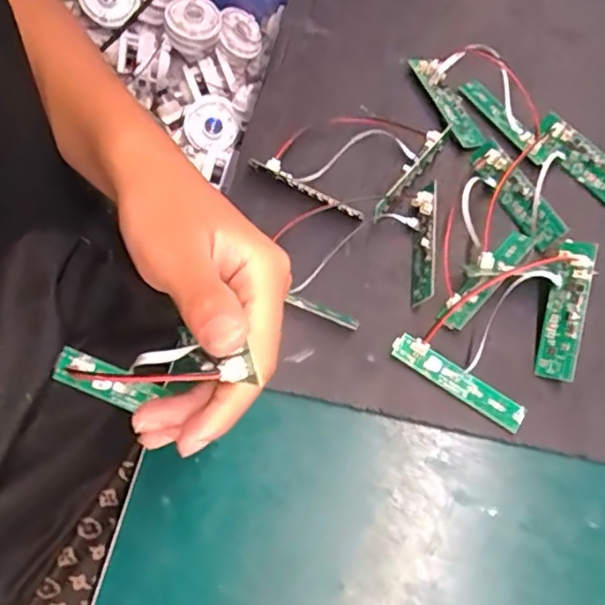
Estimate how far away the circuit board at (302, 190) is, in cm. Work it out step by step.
Endpoints: (249, 159), (363, 219)
Actual span ≈ 8.4 cm
Span in the image = sqrt((363 - 249)^2 + (219 - 159)^2) = 129 px
Focal length ≈ 610 px
Depth = focal length * actual span / span in the image = 610 * 8.4 / 129 = 39.7 cm
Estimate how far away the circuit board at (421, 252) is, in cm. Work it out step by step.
Endpoints: (423, 187), (423, 303)
Actual span ≈ 7.3 cm
Span in the image = 303 - 187 = 116 px
Depth = focal length * actual span / span in the image = 610 * 7.3 / 116 = 38.4 cm
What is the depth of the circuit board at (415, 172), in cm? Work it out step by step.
Endpoints: (440, 132), (379, 218)
Actual span ≈ 6.9 cm
Span in the image = sqrt((440 - 379)^2 + (218 - 132)^2) = 105 px
Depth = focal length * actual span / span in the image = 610 * 6.9 / 105 = 40.1 cm
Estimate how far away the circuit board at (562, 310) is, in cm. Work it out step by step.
Endpoints: (579, 240), (551, 379)
Actual span ≈ 8.2 cm
Span in the image = sqrt((579 - 551)^2 + (379 - 240)^2) = 142 px
Depth = focal length * actual span / span in the image = 610 * 8.2 / 142 = 35.2 cm
